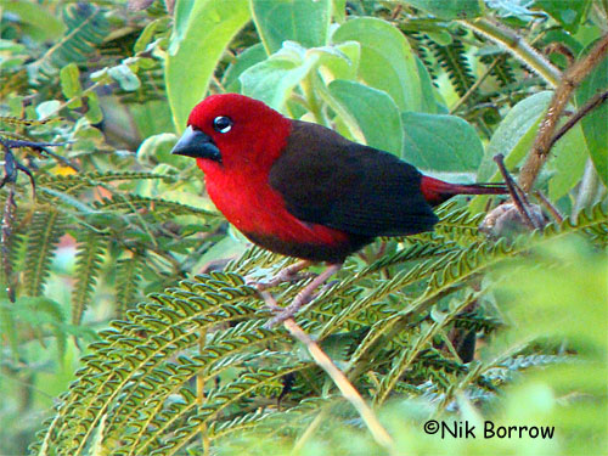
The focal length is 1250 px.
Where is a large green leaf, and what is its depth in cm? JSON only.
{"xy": [512, 140], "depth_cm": 51.5}
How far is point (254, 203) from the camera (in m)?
0.572
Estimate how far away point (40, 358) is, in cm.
67.3
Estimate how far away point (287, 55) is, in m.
0.510
